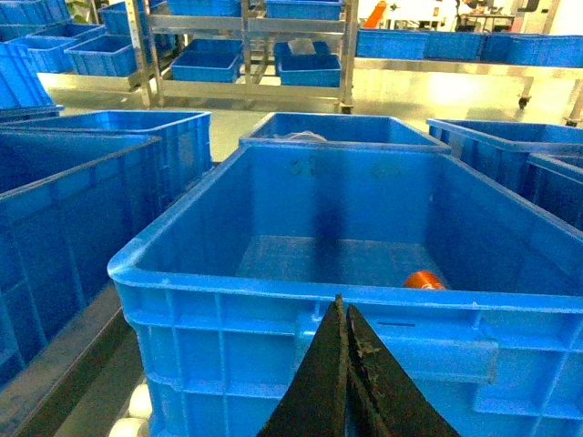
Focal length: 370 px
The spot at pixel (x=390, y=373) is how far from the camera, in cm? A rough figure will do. I'd say 7 cm.
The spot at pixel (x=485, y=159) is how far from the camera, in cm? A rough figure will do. I'd say 68 cm.
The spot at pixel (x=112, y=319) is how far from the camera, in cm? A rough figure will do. I'd say 38 cm.
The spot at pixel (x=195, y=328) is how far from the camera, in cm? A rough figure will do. I'd say 20 cm.
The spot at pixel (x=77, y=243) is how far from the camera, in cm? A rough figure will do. I'd say 40 cm.
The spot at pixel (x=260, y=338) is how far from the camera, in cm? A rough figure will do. I'd say 20 cm.
